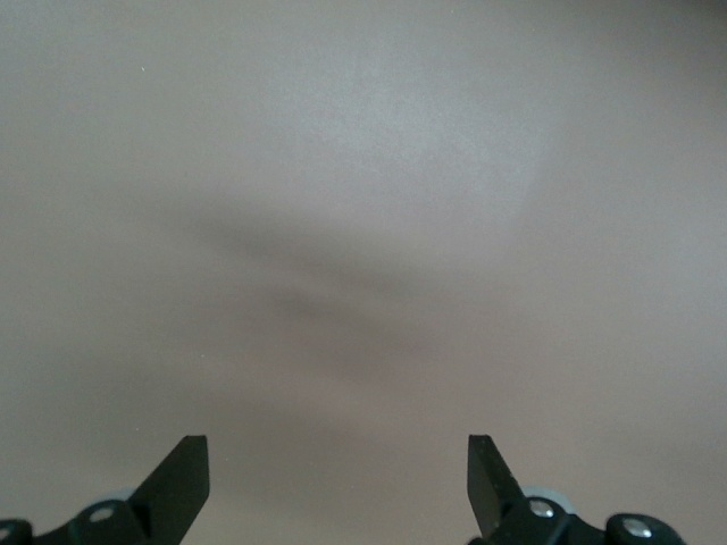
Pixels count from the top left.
[INFO] pixel <585, 427> depth: 49 centimetres
[INFO] line length pixel <691, 228> to pixel <31, 319>: 68 centimetres
[INFO] camera-to-pixel <449, 141> distance: 42 centimetres
[INFO] pixel <182, 263> distance from viewpoint: 44 centimetres
[INFO] 3D distance between pixel <585, 427> and pixel <449, 141>: 35 centimetres
[INFO] pixel <273, 393> range from camera: 47 centimetres
[INFO] pixel <182, 263> to pixel <643, 318> dist: 48 centimetres
[INFO] pixel <643, 318> distance from lens: 46 centimetres
